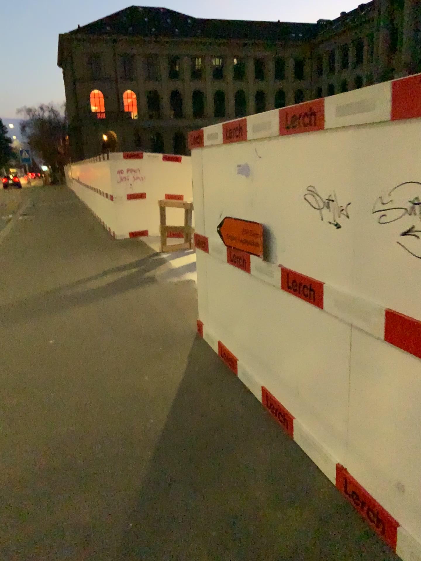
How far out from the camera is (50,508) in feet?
8.50

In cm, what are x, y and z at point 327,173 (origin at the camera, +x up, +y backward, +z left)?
(52, -240, -60)

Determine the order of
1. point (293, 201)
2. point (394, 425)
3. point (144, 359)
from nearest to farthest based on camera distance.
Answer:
point (394, 425) → point (293, 201) → point (144, 359)

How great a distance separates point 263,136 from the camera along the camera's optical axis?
3.06 m

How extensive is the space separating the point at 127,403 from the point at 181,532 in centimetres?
145

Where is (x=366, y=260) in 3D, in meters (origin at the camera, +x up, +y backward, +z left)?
(0.06, -2.17, -0.73)

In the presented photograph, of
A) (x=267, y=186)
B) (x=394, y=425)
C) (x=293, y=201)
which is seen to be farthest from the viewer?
(x=267, y=186)

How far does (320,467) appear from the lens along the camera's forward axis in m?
2.75

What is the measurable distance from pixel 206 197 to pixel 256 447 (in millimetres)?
2256

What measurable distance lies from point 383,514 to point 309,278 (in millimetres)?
1246

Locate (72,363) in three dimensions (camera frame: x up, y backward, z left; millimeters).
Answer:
(-859, -4488, 1317)

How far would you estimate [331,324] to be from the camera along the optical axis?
8.32ft

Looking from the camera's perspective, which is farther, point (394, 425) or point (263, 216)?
point (263, 216)

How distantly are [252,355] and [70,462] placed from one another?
4.98 ft

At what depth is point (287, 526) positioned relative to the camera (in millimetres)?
2371

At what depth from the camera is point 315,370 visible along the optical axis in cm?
275

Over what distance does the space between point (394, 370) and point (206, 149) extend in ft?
8.90

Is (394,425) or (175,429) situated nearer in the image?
(394,425)

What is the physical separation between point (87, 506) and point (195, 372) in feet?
5.63

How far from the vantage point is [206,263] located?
4.51 metres

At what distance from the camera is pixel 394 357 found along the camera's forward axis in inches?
81.0

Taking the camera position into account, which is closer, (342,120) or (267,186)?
(342,120)

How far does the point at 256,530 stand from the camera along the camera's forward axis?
2354 millimetres
